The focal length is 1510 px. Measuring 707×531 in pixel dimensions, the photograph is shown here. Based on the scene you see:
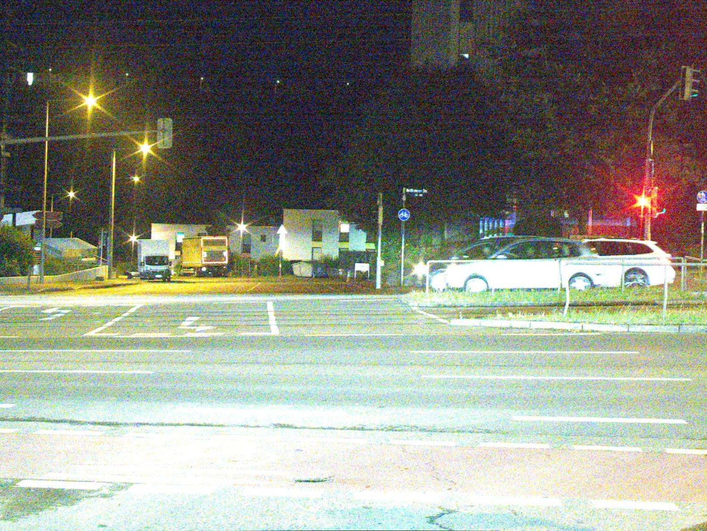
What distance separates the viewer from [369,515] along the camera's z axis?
874 cm

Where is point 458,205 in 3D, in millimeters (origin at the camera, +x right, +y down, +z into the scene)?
(4087, -2335, 59144)

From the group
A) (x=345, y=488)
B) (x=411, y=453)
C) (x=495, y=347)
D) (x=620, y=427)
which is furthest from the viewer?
(x=495, y=347)

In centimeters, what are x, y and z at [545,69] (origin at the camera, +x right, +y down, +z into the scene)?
(667, -676, 5258)

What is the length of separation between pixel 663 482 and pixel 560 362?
8812 mm

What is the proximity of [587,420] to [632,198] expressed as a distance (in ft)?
127

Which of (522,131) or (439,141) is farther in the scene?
(439,141)

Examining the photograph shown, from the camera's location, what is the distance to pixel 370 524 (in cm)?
842

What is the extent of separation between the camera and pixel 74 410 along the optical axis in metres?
13.7

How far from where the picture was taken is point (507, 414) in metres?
14.0

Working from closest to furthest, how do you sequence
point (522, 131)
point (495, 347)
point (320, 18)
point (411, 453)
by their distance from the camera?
point (411, 453) < point (495, 347) < point (320, 18) < point (522, 131)

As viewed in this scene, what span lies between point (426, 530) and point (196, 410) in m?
5.85

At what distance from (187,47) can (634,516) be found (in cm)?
2378

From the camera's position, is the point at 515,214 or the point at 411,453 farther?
the point at 515,214

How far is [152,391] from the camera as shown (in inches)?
602

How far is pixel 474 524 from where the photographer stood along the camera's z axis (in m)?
8.47

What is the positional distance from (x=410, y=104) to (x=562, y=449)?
4801 cm

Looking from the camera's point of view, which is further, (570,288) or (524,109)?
(524,109)

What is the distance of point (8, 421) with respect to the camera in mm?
12844

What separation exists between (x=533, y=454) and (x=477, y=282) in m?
24.9

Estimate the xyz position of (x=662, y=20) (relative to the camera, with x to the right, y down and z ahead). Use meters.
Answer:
(11.46, -9.04, 56.16)

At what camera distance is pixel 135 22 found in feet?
90.8

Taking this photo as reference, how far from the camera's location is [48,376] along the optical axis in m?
16.9
